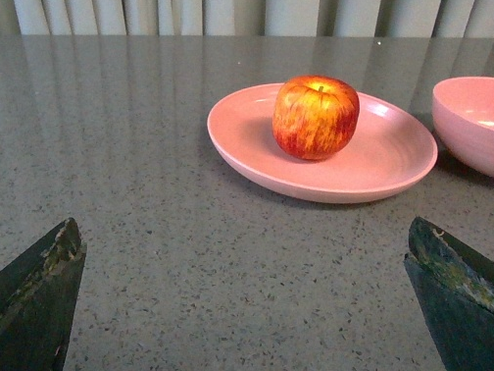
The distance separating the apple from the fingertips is 21.9 centimetres.
